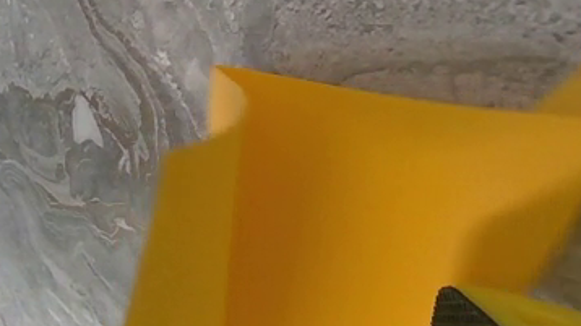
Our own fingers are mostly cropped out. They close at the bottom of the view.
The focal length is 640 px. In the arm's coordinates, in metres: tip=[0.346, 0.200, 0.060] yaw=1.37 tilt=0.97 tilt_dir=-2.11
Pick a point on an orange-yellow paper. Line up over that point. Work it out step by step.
Orange-yellow paper: pixel (310, 234)
Where the gripper would land: (359, 258)
Gap right in the image ≈ -0.012 m
Gap up in the image ≈ 0.002 m
Image right, in the arm's axes = (cos(yaw), sin(yaw)) = (cos(1.37), sin(1.37)) = (0.199, 0.980)
Image up, in the arm's axes = (-sin(yaw), cos(yaw)) = (-0.980, 0.199)
Move = gap right × image right + gap up × image up = -0.012 × (0.199, 0.980) + 0.002 × (-0.980, 0.199) = (-0.004, -0.011) m
Target = tip + move = (0.346, 0.200) + (-0.004, -0.011) = (0.342, 0.189) m
Distance to move = √((-0.004)² + (-0.011)²) = 0.012 m
Already lined up (within 0.02 m)? 0.012 < 0.02, so yes
